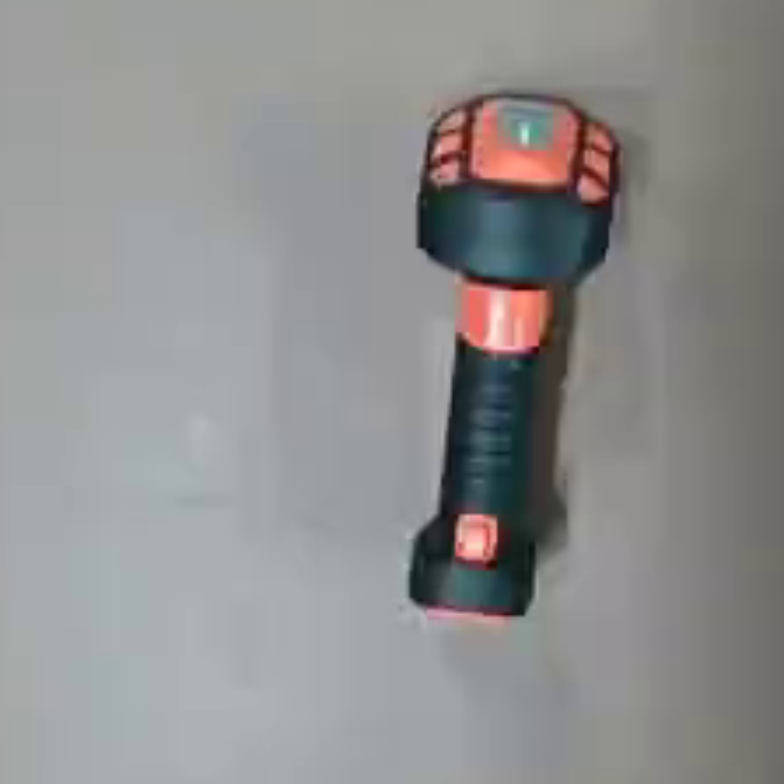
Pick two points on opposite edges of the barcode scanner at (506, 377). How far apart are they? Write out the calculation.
Actual span ~ 19.3 cm
Edge pixels: (489, 618), (526, 94)
Span in the image = sqrt((526 - 489)**2 + (618 - 94)**2) = 525 px
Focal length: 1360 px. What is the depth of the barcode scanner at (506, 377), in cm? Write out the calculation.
Distance = focal length * actual span / span in the image = 1360 * 19.3 / 525 = 50.0 cm
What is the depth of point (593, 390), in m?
0.559
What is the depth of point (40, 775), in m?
0.603
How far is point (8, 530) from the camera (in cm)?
57.8
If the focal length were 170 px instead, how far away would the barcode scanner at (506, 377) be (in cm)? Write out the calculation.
Distance = focal length * actual span / span in the image = 170 * 19.3 / 525 = 6.2 cm
